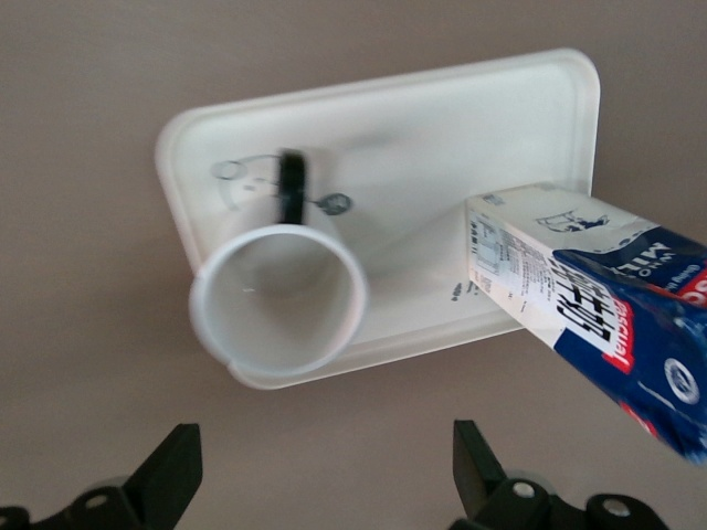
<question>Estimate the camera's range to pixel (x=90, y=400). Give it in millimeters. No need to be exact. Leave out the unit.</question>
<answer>332</answer>
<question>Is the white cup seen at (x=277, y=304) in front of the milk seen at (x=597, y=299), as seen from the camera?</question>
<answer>Nope</answer>
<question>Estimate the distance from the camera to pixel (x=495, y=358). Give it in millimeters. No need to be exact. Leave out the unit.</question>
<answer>395</answer>
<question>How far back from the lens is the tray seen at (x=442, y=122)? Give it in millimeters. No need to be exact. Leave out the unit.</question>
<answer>297</answer>
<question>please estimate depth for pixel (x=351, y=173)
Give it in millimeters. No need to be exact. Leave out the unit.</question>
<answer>300</answer>
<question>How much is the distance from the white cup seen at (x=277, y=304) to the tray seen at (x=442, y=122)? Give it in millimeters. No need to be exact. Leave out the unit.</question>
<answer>177</answer>
